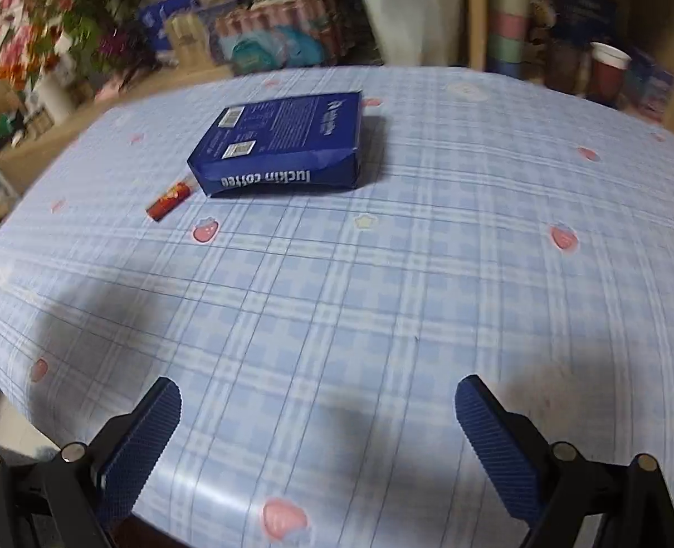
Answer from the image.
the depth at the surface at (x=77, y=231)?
32.4cm
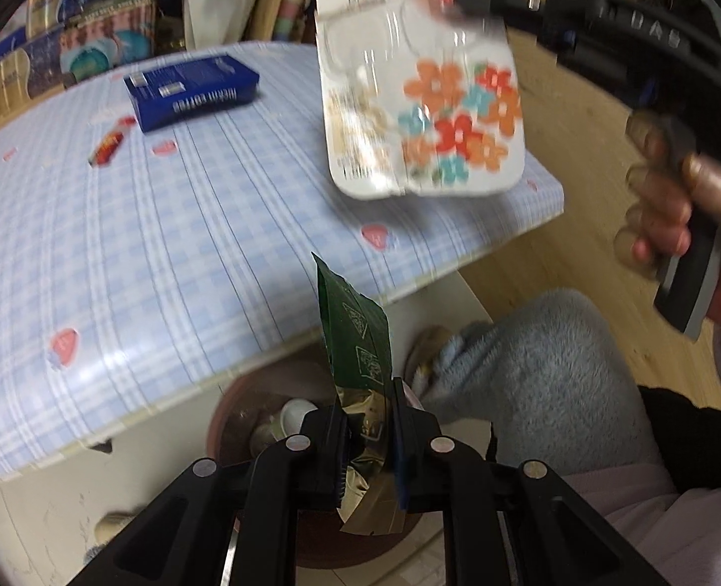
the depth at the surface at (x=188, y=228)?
20.0cm
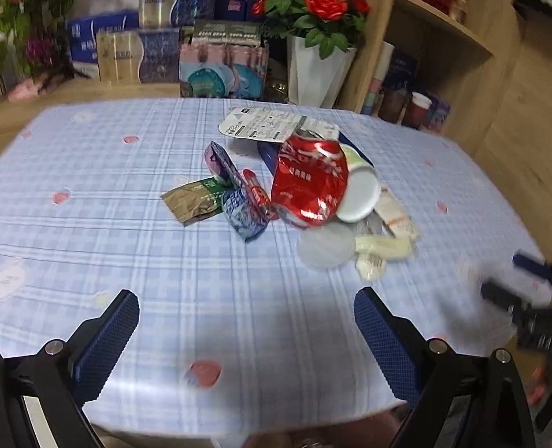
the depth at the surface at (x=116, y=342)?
7.9cm
